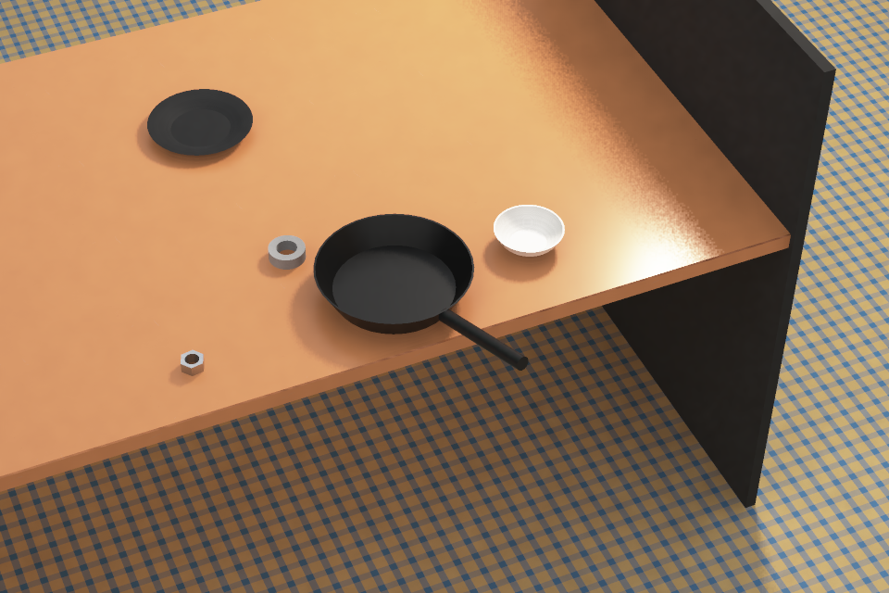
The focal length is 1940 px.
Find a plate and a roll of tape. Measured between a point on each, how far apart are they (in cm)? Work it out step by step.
Plate: pixel (200, 121), depth ≈ 320.2 cm
Roll of tape: pixel (286, 245), depth ≈ 298.0 cm
Difference in the image plane ≈ 26.3 cm
Depth difference = 320.2 - 298.0 = 22.2 cm
Distance = √(difference in the image plane² + depth difference²) = √(26.3² + 22.2²) = 34.4 cm
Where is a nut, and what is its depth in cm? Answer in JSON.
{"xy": [192, 358], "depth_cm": 280.8}
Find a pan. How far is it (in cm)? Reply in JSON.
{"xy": [402, 278], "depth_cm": 293.8}
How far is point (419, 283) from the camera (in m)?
2.931
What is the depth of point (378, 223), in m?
2.979
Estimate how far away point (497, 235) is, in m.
2.973
